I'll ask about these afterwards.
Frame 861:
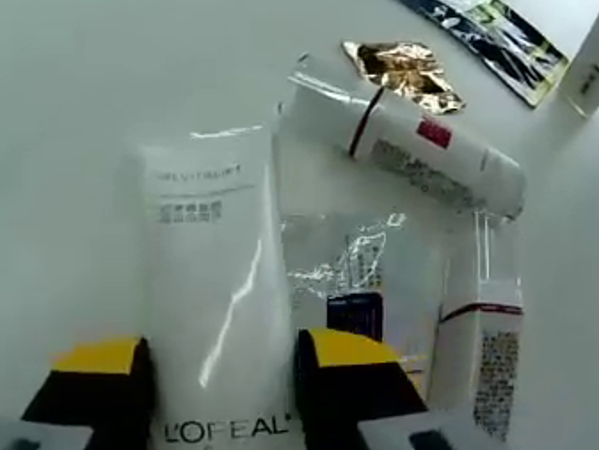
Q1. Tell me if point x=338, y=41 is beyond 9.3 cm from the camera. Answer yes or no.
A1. yes

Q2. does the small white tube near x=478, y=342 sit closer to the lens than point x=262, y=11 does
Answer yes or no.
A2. yes

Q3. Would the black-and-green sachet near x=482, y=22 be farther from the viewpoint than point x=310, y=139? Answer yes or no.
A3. yes

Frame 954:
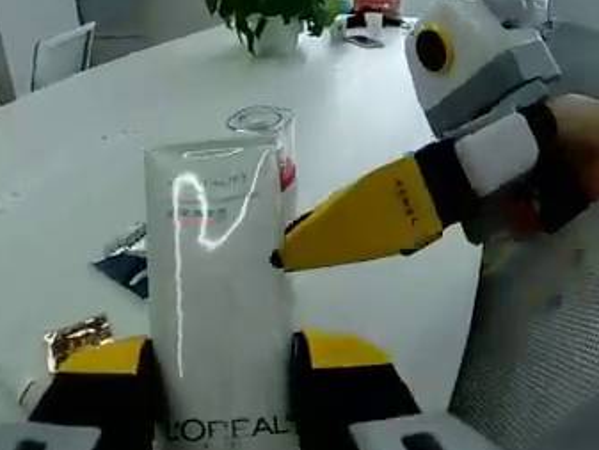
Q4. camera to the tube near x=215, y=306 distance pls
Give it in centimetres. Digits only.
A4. 10.8

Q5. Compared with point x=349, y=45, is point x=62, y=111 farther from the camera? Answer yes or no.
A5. no

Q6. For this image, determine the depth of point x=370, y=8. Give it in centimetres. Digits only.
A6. 140.5

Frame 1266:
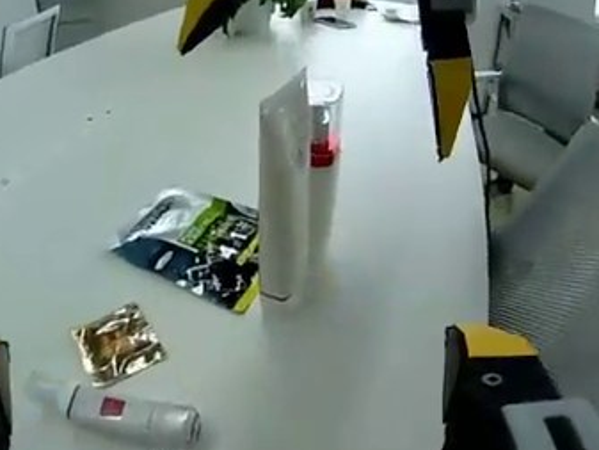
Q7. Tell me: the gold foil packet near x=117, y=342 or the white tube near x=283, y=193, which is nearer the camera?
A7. white tube

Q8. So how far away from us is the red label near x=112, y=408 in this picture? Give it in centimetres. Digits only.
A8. 19.6

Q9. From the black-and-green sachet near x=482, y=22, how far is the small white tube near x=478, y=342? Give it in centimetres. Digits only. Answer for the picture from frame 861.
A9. 26.9

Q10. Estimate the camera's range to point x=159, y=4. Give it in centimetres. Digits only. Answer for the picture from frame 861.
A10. 21.2

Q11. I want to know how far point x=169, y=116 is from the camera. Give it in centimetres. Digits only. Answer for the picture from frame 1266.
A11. 55.5

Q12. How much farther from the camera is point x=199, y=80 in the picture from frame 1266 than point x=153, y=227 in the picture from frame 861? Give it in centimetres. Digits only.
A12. 54.7

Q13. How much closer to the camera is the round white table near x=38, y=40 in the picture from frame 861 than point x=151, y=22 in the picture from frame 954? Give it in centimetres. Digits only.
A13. 253.9

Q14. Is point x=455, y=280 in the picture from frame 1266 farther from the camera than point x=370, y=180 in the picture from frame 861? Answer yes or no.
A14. yes

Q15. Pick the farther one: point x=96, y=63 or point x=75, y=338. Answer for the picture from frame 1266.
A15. point x=96, y=63

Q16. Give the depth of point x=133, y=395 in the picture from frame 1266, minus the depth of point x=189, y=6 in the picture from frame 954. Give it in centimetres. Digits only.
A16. -230.1

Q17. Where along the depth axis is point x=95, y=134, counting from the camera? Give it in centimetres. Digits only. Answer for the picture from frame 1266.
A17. 50.9

